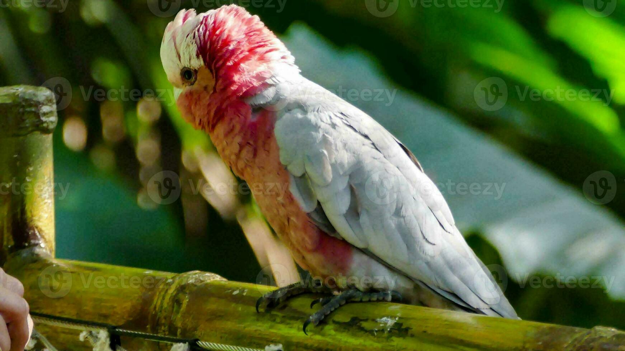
**Question:** Depth to the galah cockatoo located at [323, 172], please. Reply in plain English.
**Answer:** The camera is 0.559 m from the galah cockatoo located at [323, 172].

